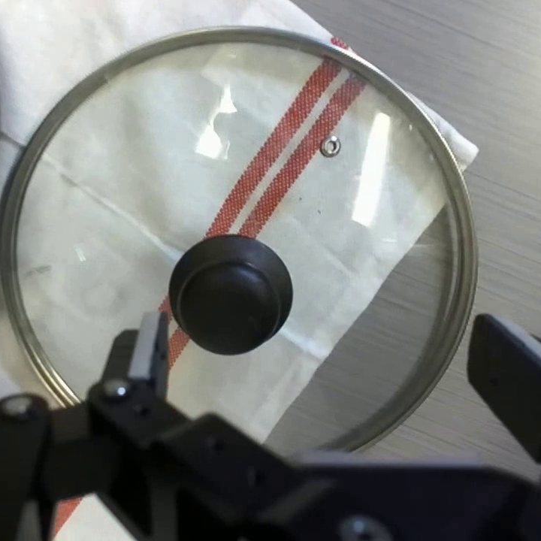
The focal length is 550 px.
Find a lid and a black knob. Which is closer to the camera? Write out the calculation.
Lid: at (237, 197), depth ≈ 28.9 cm
Black knob: at (230, 284), depth ≈ 23.8 cm
Comparison: 23.8 < 28.9
Answer: black knob
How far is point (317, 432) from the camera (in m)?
0.323
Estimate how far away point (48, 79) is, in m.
0.286
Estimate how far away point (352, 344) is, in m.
0.306
